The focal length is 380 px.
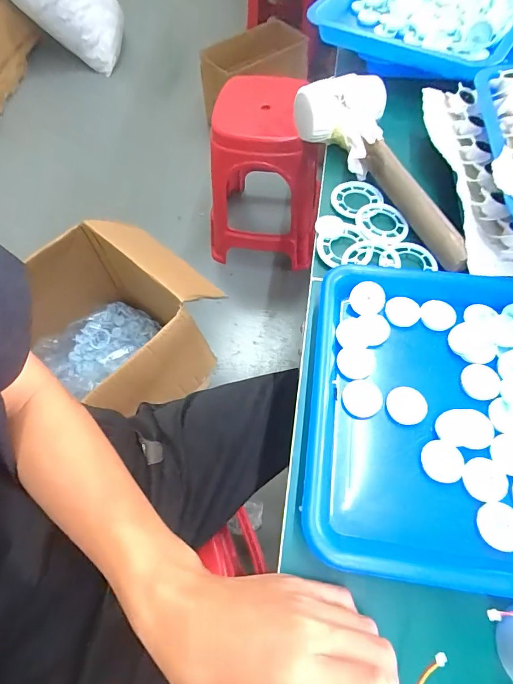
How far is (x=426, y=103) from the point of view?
0.45m

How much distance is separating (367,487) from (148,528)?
0.548ft

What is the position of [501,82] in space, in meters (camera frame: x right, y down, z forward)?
(0.268, -0.283, 0.418)

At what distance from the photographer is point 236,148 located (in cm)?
97.2

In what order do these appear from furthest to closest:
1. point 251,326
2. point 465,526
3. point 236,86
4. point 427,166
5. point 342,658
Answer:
1. point 251,326
2. point 236,86
3. point 427,166
4. point 465,526
5. point 342,658

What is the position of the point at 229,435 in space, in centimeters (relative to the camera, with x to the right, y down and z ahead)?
(-3.9, 13.4, 54.8)

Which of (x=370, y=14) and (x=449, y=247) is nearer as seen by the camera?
(x=449, y=247)

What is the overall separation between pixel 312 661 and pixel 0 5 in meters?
2.49

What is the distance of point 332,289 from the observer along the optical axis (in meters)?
0.36

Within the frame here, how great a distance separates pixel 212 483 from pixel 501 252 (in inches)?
17.25

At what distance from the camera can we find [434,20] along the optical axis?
21.86 inches

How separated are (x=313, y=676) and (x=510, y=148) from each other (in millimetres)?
452

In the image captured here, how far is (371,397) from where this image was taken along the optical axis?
1.069 ft

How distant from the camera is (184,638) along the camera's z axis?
8.63 inches

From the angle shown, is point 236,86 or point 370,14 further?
point 236,86

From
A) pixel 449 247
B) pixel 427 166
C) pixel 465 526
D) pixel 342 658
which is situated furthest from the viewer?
pixel 427 166

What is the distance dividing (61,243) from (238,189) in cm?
75.3

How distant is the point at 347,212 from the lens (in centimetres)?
43.0

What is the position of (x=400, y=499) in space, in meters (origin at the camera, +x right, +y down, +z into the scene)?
(0.110, 0.121, 0.295)

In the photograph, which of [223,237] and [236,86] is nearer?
[236,86]

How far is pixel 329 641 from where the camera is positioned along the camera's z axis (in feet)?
0.70

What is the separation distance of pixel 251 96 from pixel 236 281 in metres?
0.58

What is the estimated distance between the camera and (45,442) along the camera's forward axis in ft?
1.03
